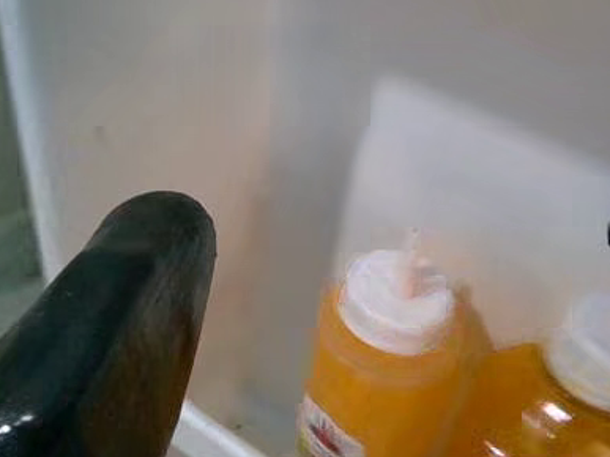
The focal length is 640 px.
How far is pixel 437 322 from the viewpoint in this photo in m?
0.209

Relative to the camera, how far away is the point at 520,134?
22.3cm

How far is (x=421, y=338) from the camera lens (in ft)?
0.679

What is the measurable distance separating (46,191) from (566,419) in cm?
16.6

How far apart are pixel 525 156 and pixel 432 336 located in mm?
74

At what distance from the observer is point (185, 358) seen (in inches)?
3.52

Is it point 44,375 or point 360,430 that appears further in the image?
point 360,430

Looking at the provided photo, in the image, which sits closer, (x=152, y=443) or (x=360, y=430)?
(x=152, y=443)

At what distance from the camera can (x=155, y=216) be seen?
0.088 m

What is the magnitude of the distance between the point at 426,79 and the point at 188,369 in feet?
0.558

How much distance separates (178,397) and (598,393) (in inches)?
5.07

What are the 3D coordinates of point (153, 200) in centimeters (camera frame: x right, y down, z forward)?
(-2.1, -0.4, 9.3)

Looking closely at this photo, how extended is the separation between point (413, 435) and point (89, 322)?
0.597ft

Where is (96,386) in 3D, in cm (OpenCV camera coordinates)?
(-2.0, 1.5, 6.4)

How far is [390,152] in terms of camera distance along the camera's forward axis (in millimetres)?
251

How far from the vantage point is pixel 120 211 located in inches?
3.54

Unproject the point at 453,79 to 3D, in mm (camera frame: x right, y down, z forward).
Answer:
(54, -54, 228)

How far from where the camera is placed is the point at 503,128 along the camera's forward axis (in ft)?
0.741

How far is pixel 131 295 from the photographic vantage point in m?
0.072

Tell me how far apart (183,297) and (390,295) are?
0.135 meters
